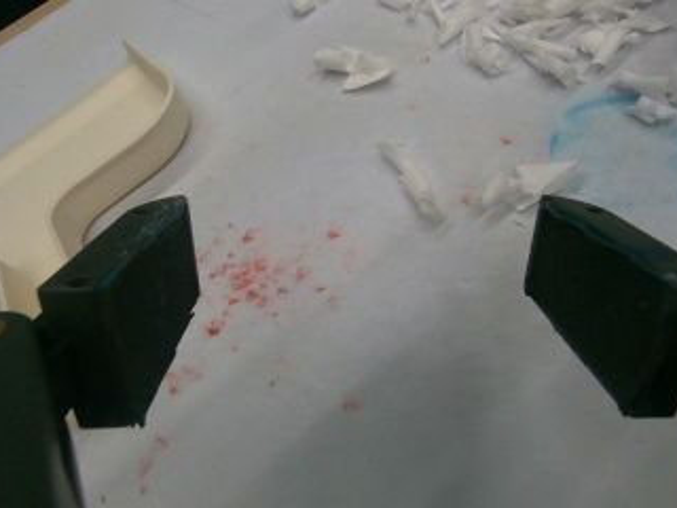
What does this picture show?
Two dark gripper fingers reach over a white surface with red specks, crumpled white pieces, a blue mark and a cream-coloured curved object.
When you look at this picture and think about how far things are from the camera, which would you say is nearer, the point at column 557, row 255 or the point at column 502, row 291?
The point at column 557, row 255
Depth reading at the point at column 348, row 341, in m?
0.134 meters
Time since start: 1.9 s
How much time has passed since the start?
1.9 s
What depth would a depth sensor at the camera report for the point at column 26, row 200, in m?
0.215 meters
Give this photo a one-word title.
Scraps
How far away does the point at column 102, row 166 sit from the point where this was shot, in m?
0.181 meters
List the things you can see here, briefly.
gripper fingers, crumpled white pieces, red marks, blue mark, cream curved object
